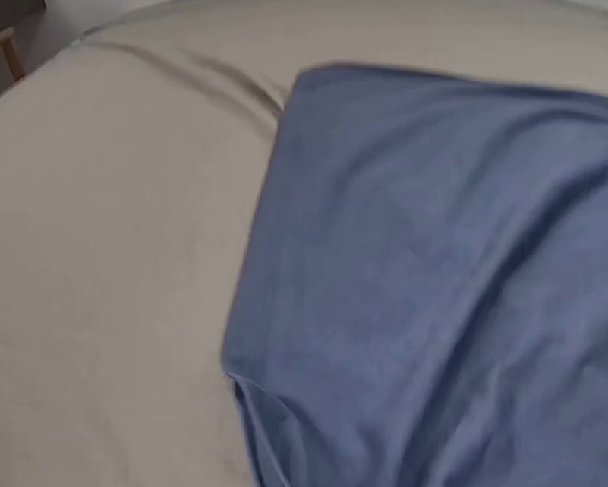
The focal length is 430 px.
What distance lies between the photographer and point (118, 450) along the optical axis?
0.164 metres

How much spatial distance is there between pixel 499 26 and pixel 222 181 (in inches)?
24.75

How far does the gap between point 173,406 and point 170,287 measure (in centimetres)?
7.6

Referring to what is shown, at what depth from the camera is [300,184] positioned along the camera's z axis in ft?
0.957

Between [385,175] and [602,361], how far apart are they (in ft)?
0.588

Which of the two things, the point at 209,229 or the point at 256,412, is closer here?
the point at 256,412

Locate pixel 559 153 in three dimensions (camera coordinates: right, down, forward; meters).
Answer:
(0.191, -0.077, 0.292)

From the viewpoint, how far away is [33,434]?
0.171 meters

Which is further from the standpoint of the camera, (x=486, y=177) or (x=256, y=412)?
(x=486, y=177)

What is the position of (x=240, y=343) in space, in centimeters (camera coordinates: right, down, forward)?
(-3.0, 4.6, 19.9)

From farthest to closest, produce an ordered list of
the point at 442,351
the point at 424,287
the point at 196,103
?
1. the point at 196,103
2. the point at 424,287
3. the point at 442,351

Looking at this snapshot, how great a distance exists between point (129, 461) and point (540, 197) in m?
0.270

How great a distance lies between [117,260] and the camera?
260 mm

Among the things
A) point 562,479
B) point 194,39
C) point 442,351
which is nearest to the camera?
point 562,479

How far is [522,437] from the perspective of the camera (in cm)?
14.3

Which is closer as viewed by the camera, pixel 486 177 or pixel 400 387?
pixel 400 387

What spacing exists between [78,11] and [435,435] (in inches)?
63.54

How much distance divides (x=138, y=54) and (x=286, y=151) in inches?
20.27

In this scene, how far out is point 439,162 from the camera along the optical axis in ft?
0.972

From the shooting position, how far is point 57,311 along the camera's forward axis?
233 millimetres

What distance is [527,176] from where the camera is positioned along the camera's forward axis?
0.269 metres

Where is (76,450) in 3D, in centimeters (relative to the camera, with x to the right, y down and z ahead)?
(-10.6, 9.0, 16.4)

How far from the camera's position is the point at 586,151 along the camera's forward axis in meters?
0.292
